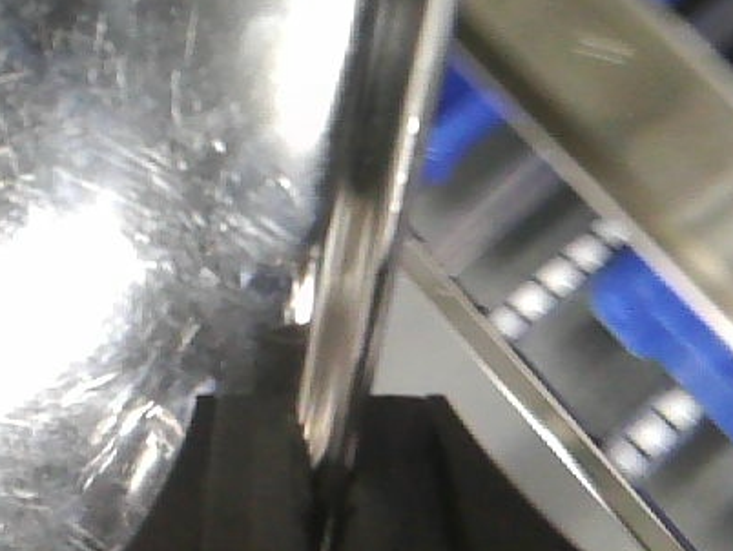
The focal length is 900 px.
- 3D dist point (11, 378) to point (398, 402) (centimeters): 5.0
- point (243, 460) camera depth (centimeters): 9.4
- point (55, 92) z distance from camera (centimeters): 10.4
- point (139, 115) distance to camera (centimeters): 10.5
